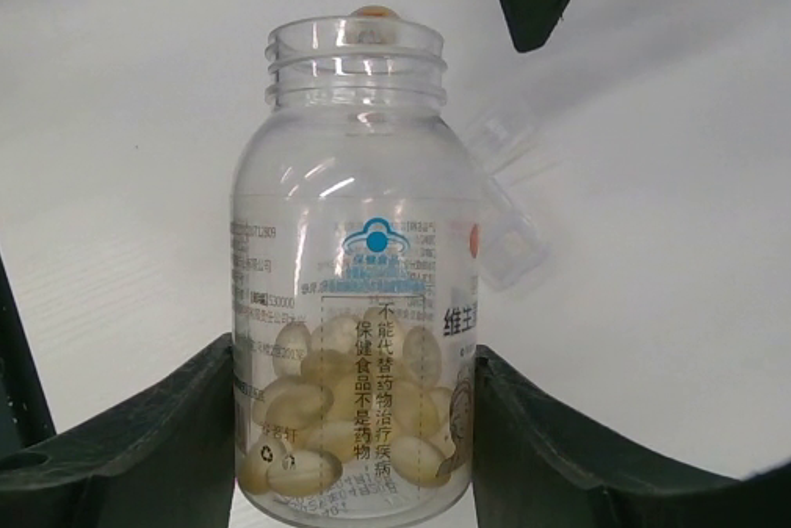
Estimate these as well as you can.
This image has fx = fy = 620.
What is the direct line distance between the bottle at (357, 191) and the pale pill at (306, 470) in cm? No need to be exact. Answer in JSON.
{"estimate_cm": 5}

